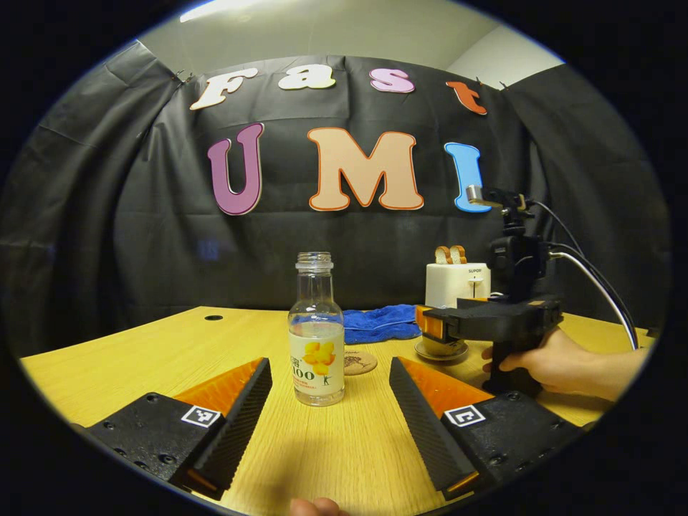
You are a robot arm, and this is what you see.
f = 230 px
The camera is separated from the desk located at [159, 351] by 11.6 inches.
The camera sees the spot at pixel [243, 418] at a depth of 2.7 inches.
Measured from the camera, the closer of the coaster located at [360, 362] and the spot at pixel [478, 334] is the spot at pixel [478, 334].
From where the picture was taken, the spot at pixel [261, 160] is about 24.9 inches away.
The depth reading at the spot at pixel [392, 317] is 20.1 inches.
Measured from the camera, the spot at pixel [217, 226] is 25.5 inches away.
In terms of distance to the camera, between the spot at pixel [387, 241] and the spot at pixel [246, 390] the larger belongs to the spot at pixel [387, 241].
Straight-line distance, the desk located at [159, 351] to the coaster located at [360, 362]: 14.9 inches.
